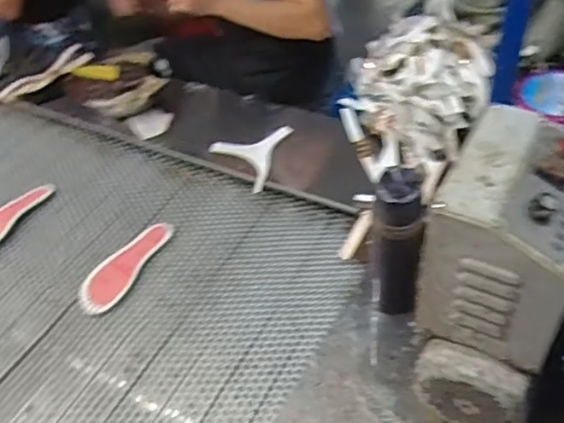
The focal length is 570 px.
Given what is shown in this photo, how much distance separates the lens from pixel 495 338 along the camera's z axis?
0.623 m

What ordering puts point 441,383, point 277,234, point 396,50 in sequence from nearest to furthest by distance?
point 441,383 → point 277,234 → point 396,50

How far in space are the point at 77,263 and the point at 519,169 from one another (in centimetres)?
80.8

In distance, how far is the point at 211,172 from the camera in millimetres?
1209

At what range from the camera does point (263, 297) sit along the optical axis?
99.2cm

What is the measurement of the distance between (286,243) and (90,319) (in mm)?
369

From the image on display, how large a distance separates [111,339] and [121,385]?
0.088 metres

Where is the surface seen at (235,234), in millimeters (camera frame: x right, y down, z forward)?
(-89, 45, 1098)

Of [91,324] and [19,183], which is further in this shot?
[19,183]

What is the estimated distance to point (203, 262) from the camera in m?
1.058

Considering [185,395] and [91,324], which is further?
[91,324]

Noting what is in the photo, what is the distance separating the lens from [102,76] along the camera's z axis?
1.342 m

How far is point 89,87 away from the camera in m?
1.345

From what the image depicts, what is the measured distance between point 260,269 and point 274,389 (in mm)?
235

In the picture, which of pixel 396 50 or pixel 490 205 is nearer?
pixel 490 205

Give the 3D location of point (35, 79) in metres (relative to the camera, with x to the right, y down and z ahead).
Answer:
(-0.644, -0.345, 1.499)

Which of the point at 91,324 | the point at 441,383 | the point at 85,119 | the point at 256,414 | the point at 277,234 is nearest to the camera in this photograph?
the point at 441,383

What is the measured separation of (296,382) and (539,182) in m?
0.487

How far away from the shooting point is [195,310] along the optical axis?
3.231ft

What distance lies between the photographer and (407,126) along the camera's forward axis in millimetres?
1136

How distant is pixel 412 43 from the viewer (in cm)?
119.1

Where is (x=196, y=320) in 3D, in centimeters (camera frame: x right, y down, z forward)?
(-14.4, 18.4, 97.1)

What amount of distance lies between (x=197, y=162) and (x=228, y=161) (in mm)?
76
